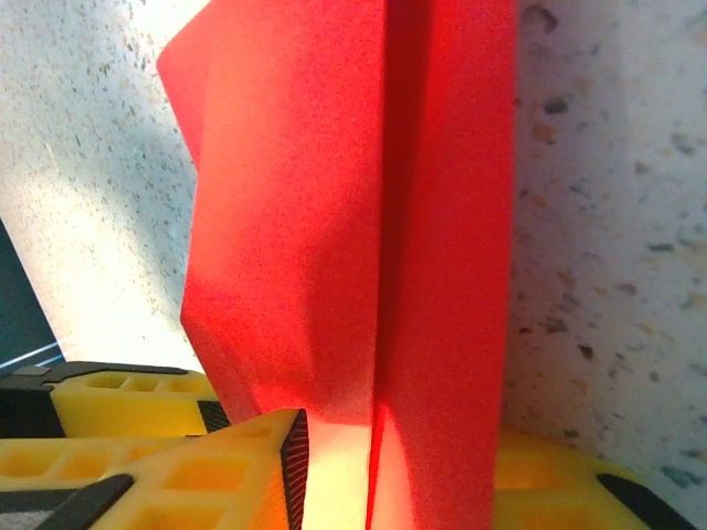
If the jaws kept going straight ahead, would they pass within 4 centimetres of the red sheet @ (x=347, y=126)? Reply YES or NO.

NO

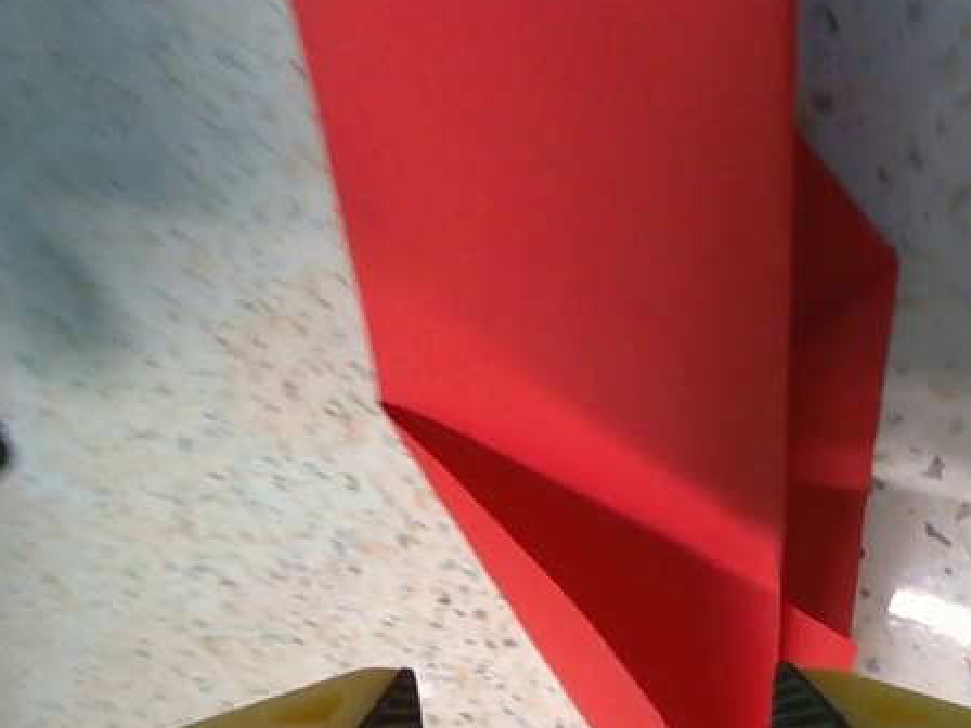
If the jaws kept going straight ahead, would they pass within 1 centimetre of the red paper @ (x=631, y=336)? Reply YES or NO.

NO

